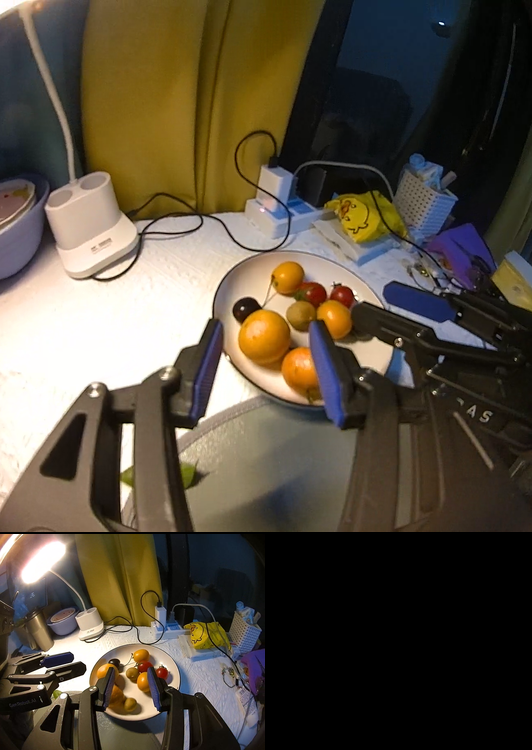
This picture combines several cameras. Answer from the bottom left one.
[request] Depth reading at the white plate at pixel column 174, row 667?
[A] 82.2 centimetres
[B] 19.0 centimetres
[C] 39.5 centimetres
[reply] [B] 19.0 centimetres
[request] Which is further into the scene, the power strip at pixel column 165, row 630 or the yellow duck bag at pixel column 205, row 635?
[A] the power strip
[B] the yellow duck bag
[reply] [A] the power strip
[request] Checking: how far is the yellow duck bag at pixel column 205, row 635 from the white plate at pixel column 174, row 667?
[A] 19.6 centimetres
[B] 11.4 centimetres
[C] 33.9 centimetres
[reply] [B] 11.4 centimetres
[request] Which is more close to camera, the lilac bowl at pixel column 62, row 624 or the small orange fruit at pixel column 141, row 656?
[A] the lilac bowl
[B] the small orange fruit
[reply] [B] the small orange fruit
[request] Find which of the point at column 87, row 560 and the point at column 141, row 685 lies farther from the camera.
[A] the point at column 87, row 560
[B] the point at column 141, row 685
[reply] [A] the point at column 87, row 560
